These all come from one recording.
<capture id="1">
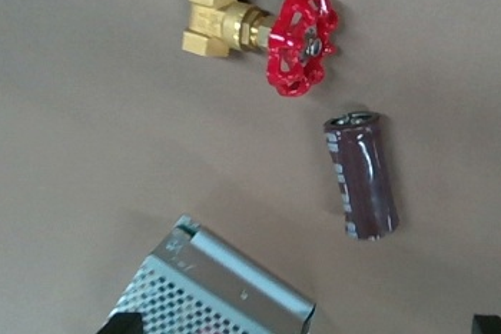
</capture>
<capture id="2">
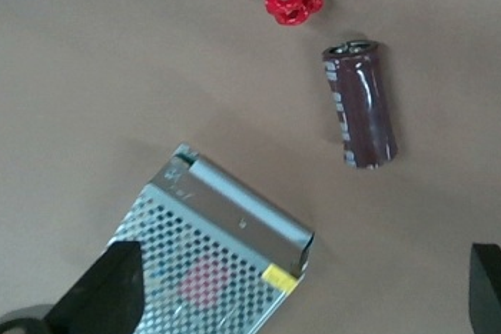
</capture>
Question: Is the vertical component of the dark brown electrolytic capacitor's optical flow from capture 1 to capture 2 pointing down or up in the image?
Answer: Up

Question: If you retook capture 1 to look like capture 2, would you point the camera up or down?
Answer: Down

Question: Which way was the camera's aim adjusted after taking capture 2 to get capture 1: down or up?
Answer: Up

